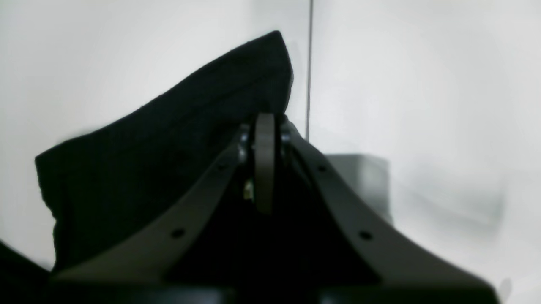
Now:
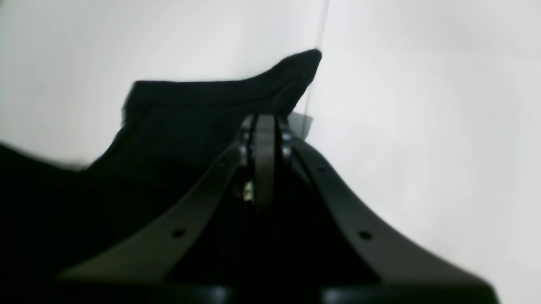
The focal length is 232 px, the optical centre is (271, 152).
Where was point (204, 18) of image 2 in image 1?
out of view
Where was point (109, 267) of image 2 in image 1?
on the gripper
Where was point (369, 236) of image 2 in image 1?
on the gripper
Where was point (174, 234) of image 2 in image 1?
on the gripper
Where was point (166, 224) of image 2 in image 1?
on the gripper
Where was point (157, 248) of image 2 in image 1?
on the gripper
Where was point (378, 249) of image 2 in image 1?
on the gripper
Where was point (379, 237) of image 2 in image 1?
on the gripper
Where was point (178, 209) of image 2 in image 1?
on the gripper
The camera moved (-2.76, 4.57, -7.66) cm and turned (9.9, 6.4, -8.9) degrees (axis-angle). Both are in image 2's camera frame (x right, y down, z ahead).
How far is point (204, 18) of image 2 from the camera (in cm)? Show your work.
Match in image 1: out of view, so can't triangulate
Estimated depth ≈ 25.2 cm
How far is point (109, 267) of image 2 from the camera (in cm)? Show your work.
Match in image 1: it moves with the camera, so can't triangulate
Estimated depth ≈ 4.5 cm
